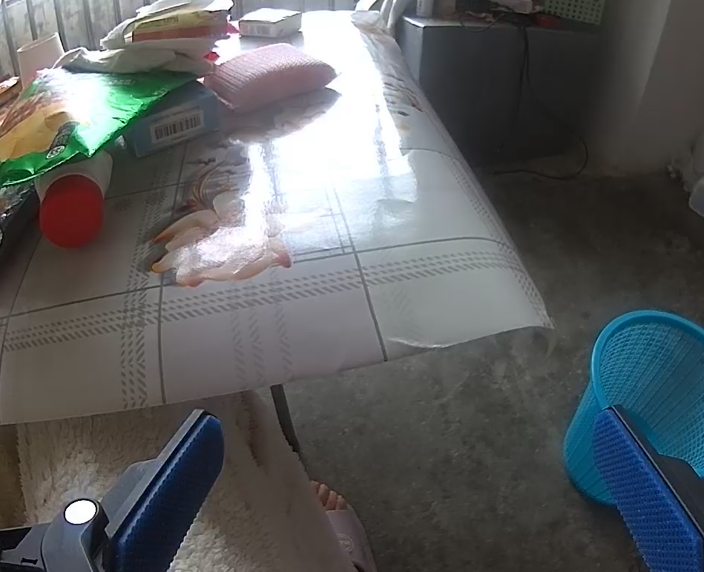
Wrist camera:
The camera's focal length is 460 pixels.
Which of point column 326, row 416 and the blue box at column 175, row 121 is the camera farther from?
Point column 326, row 416
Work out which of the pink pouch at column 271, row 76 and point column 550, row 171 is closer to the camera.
The pink pouch at column 271, row 76
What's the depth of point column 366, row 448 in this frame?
63.0 centimetres
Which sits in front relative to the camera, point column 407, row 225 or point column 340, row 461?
Point column 407, row 225
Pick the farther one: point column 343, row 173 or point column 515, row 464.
Point column 515, row 464
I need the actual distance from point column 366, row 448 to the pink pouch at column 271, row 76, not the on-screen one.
50.7 centimetres
